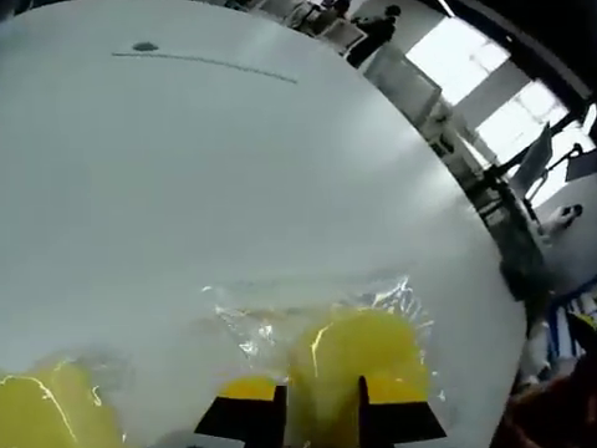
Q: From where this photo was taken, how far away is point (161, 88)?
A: about 18.8 cm
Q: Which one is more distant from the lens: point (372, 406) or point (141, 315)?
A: point (141, 315)
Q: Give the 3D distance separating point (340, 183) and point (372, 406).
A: about 19.6 cm
